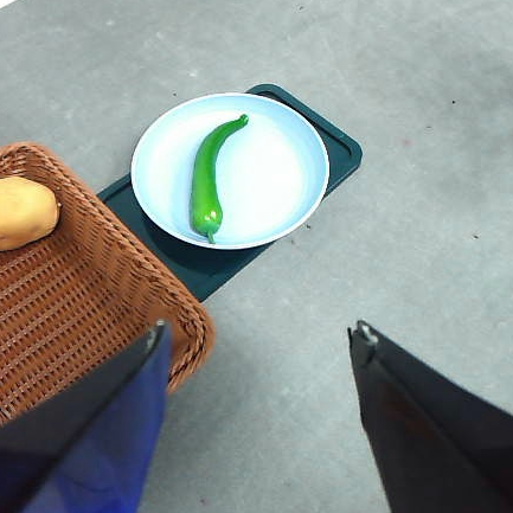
> What is the Euclidean distance from the gripper fingertips to the pepper?
around 42.7 cm
> From fingertips to the plate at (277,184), what's the distance?
around 44.6 cm
